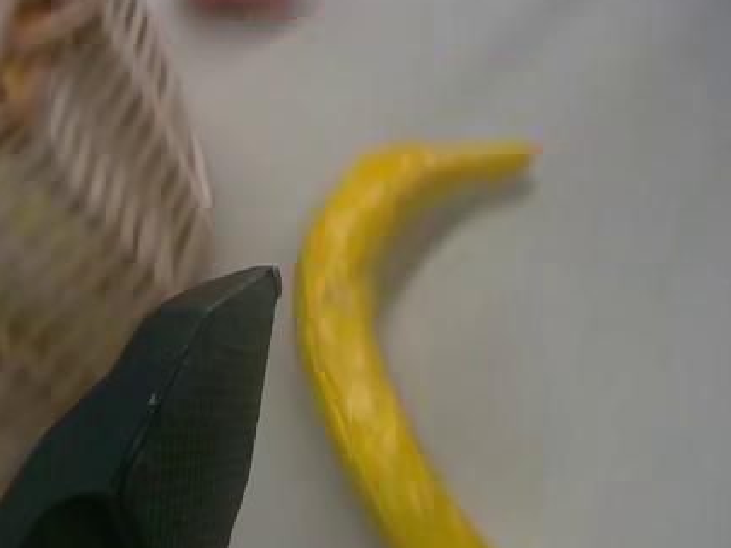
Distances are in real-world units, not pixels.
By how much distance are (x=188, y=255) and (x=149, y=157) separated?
0.039 meters

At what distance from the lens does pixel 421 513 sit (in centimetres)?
15.0

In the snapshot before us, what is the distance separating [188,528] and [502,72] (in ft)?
0.742

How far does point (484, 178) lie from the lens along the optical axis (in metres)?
0.217

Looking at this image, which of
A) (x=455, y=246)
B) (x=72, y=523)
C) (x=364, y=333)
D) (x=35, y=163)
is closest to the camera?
(x=72, y=523)

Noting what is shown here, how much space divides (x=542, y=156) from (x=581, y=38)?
0.068 meters

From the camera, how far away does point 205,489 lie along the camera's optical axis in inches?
2.94

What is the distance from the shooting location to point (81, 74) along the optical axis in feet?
0.441

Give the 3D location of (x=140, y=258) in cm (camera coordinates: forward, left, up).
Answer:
(17.4, 5.6, 0.4)

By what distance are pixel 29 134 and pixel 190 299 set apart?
0.201 ft

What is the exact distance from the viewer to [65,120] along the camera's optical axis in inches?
5.21

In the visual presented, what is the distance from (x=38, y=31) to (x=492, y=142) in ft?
0.519

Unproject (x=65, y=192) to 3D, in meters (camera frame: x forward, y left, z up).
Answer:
(0.139, 0.059, 0.017)

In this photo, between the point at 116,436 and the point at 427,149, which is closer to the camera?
the point at 116,436

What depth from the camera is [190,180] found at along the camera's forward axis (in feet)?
0.670

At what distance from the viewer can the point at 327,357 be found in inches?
6.67

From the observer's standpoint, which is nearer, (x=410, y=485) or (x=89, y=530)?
(x=89, y=530)

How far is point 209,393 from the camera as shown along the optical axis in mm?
76

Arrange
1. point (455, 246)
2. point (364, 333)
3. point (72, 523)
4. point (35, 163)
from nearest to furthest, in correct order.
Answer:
point (72, 523) < point (35, 163) < point (364, 333) < point (455, 246)

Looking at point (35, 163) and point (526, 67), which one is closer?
point (35, 163)

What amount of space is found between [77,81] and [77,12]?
0.014m

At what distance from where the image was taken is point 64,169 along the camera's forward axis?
0.449 feet

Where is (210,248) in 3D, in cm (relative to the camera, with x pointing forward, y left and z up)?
(22.1, 4.9, 0.9)
